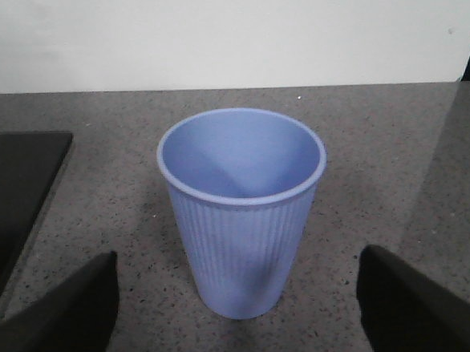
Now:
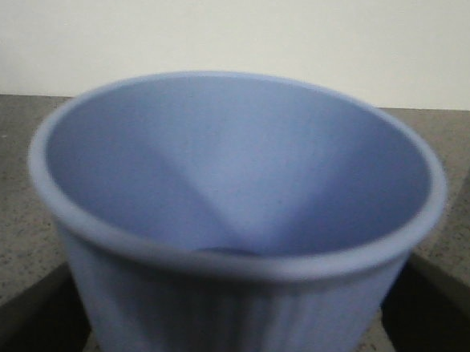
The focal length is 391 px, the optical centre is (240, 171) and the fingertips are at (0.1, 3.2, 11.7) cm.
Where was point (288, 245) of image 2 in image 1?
[264, 192]
